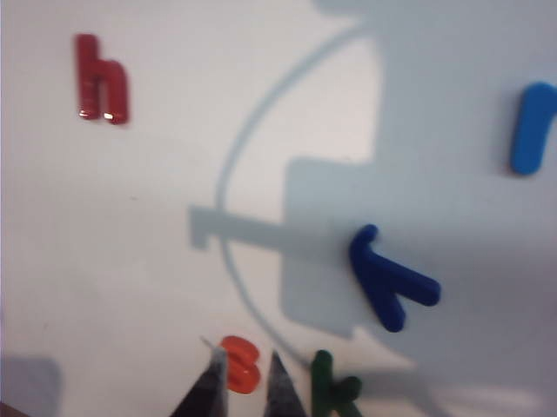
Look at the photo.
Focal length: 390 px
(1) I need to know: is the surface at 337,231 nearer the camera than the surface at 158,187 is? Answer yes or no.
Solution: Yes.
(2) Okay, the surface at 401,299 versus the surface at 520,226: which one's closer to the camera? Use a full sentence.
Solution: Between the surface at 520,226 and the surface at 401,299, the nearer to the camera turns out to be the surface at 520,226.
(3) At what distance from the camera does the surface at 410,188 appear? Use a full sentence.
Solution: The range from the camera to the surface at 410,188 is 121 millimetres.
(4) what depth is the surface at 106,207 at
Use a full sentence.
Solution: The z-distance from the camera to the surface at 106,207 is 171 millimetres.
